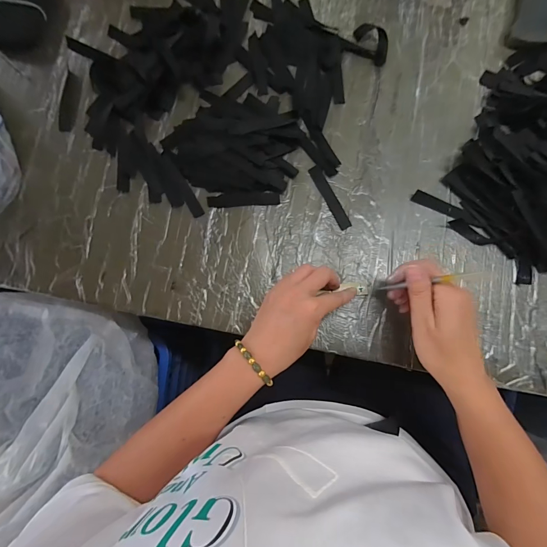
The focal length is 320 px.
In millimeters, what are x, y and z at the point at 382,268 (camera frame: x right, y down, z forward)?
(135, -7, 388)

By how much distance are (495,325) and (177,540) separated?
0.380 m

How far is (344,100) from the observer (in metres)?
0.424

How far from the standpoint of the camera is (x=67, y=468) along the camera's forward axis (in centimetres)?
32.6

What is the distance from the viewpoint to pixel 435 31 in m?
0.433

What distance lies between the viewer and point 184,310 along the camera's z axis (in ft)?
1.269

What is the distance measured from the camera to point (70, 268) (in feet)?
1.309

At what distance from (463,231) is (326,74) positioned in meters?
0.275

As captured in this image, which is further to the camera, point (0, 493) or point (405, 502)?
point (0, 493)

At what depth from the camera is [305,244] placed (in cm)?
39.8

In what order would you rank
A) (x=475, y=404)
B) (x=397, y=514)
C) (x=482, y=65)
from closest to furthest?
(x=397, y=514) → (x=475, y=404) → (x=482, y=65)

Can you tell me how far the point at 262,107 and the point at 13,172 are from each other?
336 millimetres

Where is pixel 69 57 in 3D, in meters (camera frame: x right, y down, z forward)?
(-0.288, -0.304, 0.444)

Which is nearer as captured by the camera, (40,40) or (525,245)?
(525,245)

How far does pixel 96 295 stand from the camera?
15.42 inches

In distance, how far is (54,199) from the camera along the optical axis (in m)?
0.411

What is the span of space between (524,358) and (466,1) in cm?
48.3

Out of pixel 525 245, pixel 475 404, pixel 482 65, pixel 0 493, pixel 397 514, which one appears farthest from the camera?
pixel 482 65

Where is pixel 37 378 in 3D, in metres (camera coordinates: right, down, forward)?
(-0.294, 0.131, 0.393)

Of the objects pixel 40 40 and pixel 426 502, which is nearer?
pixel 426 502

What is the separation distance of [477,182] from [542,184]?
0.066m

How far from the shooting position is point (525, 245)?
14.77 inches

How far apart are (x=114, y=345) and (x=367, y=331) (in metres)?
0.338
